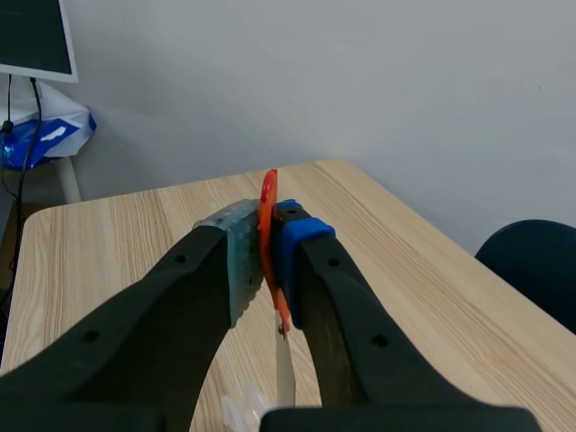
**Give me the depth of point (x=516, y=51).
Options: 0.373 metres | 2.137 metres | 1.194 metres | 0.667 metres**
0.667 metres

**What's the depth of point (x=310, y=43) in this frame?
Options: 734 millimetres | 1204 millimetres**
734 millimetres

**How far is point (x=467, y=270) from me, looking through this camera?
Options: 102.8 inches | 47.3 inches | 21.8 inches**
21.8 inches

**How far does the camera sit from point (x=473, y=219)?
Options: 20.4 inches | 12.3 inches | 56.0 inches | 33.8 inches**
33.8 inches

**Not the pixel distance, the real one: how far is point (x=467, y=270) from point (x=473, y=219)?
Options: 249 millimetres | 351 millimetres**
351 millimetres

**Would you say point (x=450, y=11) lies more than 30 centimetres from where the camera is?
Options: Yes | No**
Yes

